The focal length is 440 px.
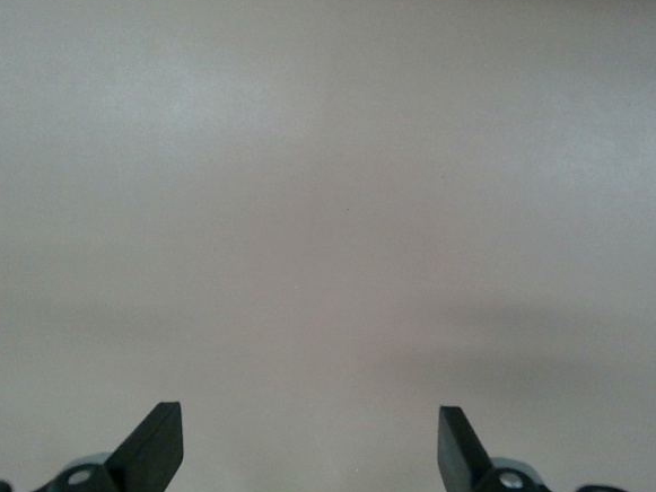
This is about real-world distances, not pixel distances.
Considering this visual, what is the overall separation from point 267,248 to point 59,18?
0.382 m

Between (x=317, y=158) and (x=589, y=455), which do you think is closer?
(x=317, y=158)

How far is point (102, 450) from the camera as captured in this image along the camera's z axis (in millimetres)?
648

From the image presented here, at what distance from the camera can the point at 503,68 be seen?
1.747ft

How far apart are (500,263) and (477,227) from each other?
59 mm

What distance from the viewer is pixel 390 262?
22.78 inches

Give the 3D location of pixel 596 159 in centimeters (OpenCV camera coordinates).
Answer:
(34.2, -11.0, 54.2)

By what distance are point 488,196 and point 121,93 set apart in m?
0.487

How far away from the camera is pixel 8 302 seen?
618 millimetres

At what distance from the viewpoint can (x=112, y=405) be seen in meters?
0.635

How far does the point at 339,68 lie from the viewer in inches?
21.42

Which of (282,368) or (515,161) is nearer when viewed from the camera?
(515,161)

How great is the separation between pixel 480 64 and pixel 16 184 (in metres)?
0.621

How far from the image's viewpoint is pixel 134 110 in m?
0.567

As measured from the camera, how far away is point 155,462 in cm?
12.8

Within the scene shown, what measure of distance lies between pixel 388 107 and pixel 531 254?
266mm

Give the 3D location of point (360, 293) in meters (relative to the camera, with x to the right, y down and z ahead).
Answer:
(0.044, 0.065, 0.588)

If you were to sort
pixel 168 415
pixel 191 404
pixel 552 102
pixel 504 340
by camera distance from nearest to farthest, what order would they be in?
pixel 168 415 → pixel 552 102 → pixel 504 340 → pixel 191 404

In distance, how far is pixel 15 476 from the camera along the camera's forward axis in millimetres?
663

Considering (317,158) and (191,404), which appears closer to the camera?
(317,158)

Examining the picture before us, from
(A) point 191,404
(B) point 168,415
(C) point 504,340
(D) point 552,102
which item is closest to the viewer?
(B) point 168,415

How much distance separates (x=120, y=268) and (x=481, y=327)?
0.499m

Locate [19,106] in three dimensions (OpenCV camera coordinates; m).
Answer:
(-0.396, -0.179, 0.575)
